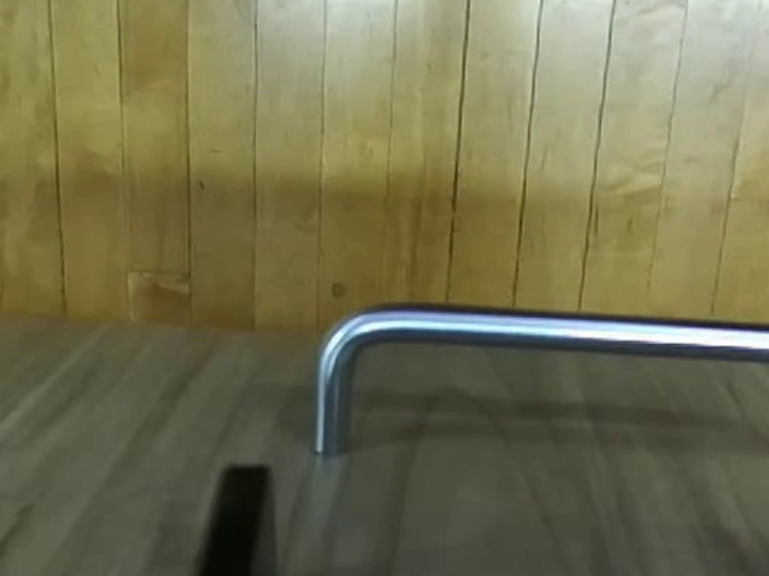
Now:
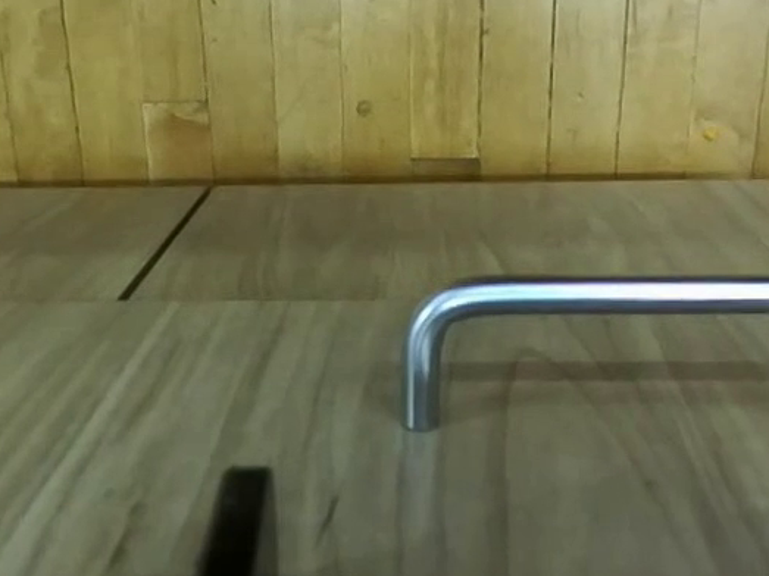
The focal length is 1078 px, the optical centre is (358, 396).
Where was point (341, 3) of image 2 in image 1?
[322, 196]
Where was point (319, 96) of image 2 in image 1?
[296, 276]
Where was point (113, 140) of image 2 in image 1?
[98, 303]
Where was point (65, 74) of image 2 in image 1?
[56, 240]
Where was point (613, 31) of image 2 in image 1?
[576, 237]
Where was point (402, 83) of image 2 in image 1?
[375, 270]
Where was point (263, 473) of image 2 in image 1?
on the gripper
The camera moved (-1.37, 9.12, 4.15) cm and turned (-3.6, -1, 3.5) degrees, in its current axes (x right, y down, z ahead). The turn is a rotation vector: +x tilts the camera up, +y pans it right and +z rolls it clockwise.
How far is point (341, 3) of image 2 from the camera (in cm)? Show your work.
Same point in image 1: (322, 196)
Lens distortion: small
Without the rotation = (322, 196) rotated by (3.6, 1, -3.5) degrees = (326, 127)
Parallax in y = 127 - 3 = 124 px
Pixels from centre = 127 - 396 = -269 px
Depth = (focal length · move down - pixels from centre · move ahead) / parallax = (1078 · 9.12 - (-269) · 4.15) / 124 = (9831.36 - (-1116.35)) / 124 = 10947.71 / 124 = 88.3 cm
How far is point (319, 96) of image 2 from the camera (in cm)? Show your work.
Same point in image 1: (296, 276)
Lens distortion: small
Without the rotation = (296, 276) rotated by (3.6, 1, -3.5) degrees = (305, 211)
Parallax in y = 211 - 96 = 115 px
Pixels from centre = 211 - 396 = -185 px
Depth = (focal length · move down - pixels from centre · move ahead) / parallax = (1078 · 9.12 - (-185) · 4.15) / 115 = (9831.36 - (-767.75)) / 115 = 10599.11 / 115 = 92.2 cm
